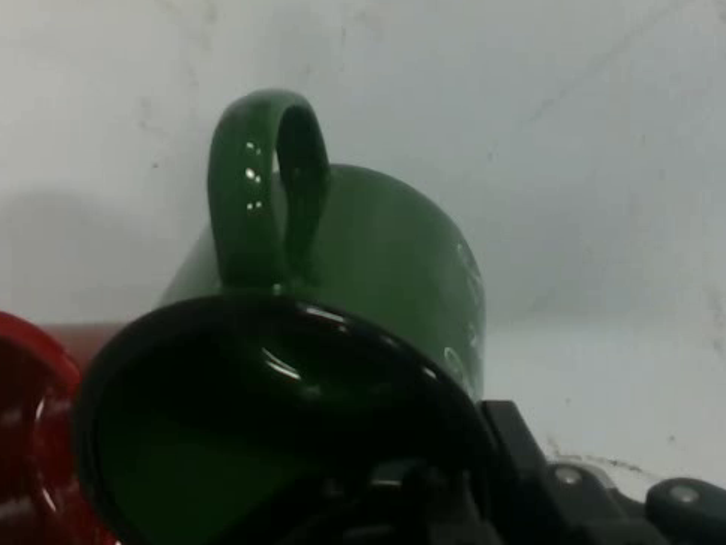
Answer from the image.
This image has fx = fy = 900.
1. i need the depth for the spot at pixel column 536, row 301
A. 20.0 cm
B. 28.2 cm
B
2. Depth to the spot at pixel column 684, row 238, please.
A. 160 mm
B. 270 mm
B
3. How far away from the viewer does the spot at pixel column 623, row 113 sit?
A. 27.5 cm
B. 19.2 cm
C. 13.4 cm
A
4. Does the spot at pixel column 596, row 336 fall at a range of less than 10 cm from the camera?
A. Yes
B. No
B
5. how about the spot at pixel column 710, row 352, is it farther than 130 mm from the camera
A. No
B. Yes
B
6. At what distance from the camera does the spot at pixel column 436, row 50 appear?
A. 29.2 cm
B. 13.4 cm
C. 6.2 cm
A
